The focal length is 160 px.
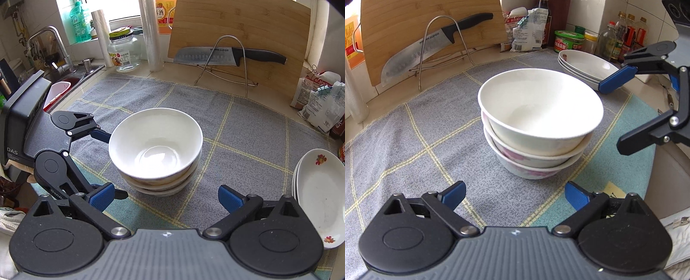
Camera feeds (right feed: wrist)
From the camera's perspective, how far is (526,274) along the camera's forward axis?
0.04 meters

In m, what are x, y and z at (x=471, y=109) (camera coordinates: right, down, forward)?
(-0.072, -0.058, 0.255)

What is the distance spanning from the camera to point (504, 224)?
151 millimetres

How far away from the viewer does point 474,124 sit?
0.23 metres

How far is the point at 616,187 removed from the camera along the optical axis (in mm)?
180

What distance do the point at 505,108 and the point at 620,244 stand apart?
16.0cm

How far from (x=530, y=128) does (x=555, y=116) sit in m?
0.03

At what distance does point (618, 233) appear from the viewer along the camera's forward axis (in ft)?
0.16

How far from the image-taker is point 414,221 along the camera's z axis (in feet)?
0.18

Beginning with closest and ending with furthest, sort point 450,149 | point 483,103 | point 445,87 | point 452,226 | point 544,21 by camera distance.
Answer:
point 452,226 → point 483,103 → point 450,149 → point 445,87 → point 544,21

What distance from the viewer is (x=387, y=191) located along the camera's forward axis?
0.15 meters

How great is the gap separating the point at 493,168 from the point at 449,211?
0.12 metres

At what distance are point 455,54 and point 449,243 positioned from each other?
485 mm

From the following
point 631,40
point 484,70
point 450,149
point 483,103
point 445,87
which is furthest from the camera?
point 631,40

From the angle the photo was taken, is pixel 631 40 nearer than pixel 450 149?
No

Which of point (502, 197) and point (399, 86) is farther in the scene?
point (399, 86)

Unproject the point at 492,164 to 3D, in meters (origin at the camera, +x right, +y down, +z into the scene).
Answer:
(-0.028, 0.024, 0.194)

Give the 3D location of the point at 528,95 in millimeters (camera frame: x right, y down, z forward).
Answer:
(15, -59, 183)

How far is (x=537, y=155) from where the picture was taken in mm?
118

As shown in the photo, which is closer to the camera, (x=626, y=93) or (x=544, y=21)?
(x=626, y=93)

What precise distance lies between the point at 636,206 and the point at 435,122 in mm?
268

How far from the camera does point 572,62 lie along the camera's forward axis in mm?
388

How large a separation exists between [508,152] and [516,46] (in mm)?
439
